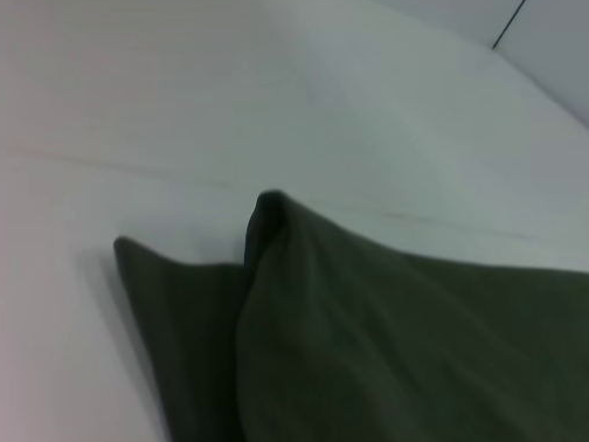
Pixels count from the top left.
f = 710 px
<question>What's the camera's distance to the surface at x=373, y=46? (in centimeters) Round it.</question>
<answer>~90 centimeters</answer>
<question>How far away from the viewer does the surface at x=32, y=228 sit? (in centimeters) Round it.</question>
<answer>~33 centimeters</answer>
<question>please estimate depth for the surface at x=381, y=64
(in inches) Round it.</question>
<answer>~33 inches</answer>
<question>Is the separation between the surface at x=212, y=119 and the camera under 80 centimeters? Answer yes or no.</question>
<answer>yes</answer>
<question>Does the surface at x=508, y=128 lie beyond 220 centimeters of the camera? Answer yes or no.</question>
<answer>no</answer>
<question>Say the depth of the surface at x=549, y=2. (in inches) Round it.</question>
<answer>~47 inches</answer>
